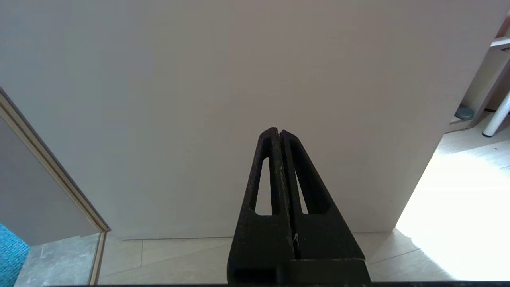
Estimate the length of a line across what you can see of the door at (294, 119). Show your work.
Actual size ≈ 91.5 cm
Endpoints: (28, 119), (449, 119)
Size in the image = 449 − 28 = 421 px
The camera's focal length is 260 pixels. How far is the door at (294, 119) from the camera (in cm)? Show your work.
Depth = focal length × actual size / size in the image = 260 × 91.5 / 421 = 56.5 cm
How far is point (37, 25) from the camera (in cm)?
42.5
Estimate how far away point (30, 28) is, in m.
0.427
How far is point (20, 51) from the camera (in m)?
0.453
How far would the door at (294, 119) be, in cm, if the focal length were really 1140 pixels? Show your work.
Depth = focal length × actual size / size in the image = 1140 × 91.5 / 421 = 247.8 cm
